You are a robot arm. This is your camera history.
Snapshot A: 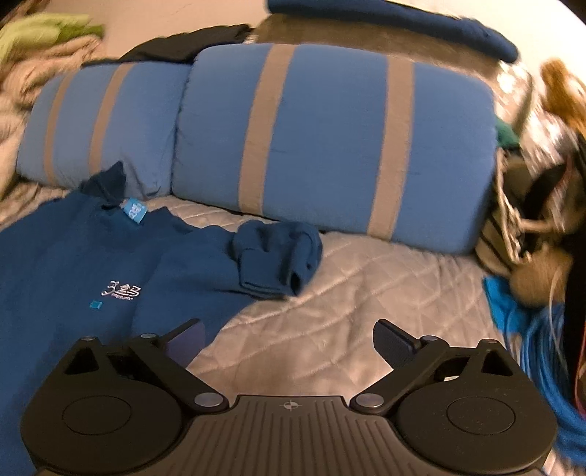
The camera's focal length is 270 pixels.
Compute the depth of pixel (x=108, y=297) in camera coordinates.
26.1 centimetres

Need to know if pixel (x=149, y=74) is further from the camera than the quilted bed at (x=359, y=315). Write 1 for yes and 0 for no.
1

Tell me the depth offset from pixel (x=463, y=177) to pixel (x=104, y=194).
9.3 centimetres

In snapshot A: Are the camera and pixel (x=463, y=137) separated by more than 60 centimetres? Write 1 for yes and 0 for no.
0

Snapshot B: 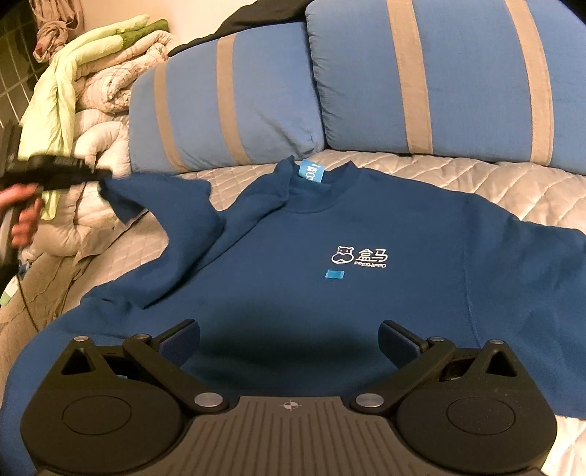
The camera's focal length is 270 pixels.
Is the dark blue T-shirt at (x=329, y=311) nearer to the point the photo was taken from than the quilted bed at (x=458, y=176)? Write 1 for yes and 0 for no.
1

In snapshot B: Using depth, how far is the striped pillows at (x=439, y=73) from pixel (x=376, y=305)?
35.8 centimetres

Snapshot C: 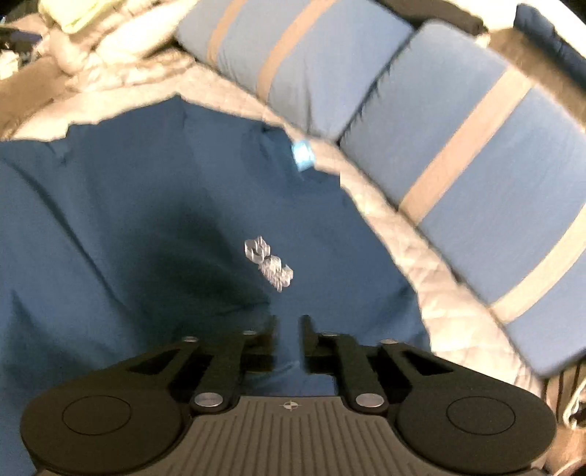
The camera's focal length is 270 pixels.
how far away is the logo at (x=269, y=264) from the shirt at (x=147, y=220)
14.0 centimetres

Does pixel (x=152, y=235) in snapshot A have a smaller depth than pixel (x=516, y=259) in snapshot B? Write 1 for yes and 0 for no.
0

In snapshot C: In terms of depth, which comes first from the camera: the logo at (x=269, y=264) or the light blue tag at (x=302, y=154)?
The logo

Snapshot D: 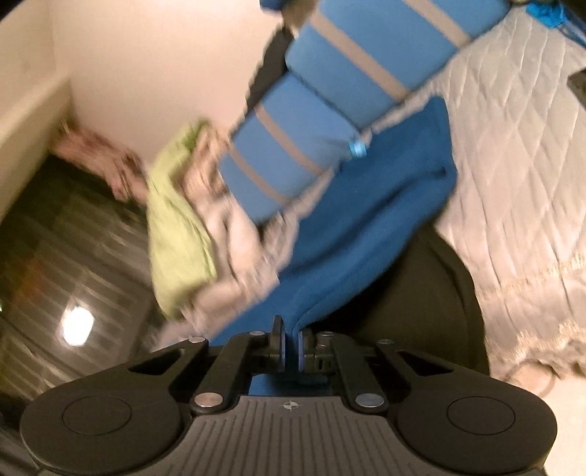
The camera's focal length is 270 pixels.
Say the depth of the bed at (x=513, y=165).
21.9 centimetres

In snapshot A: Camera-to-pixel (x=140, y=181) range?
47.5 centimetres

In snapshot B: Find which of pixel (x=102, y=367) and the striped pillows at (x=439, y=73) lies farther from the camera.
The striped pillows at (x=439, y=73)

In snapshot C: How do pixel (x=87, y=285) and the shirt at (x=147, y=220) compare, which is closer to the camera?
Pixel (x=87, y=285)

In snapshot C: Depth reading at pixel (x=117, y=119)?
33.3 centimetres

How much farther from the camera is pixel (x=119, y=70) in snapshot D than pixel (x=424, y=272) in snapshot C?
66.8 centimetres

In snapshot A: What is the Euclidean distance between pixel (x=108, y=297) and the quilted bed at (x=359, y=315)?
28.3 centimetres

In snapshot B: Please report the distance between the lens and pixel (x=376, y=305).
23.0 centimetres

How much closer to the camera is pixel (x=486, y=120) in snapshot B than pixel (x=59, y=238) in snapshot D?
121.3 centimetres

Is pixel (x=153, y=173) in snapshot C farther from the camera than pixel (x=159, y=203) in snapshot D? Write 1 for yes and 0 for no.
0

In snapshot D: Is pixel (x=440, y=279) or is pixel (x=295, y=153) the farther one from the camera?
Pixel (x=295, y=153)

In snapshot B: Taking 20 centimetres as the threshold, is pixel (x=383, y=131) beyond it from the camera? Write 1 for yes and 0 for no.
1

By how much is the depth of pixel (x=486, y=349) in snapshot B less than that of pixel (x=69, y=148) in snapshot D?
128.0 centimetres

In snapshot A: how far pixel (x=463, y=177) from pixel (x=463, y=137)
6.4 centimetres

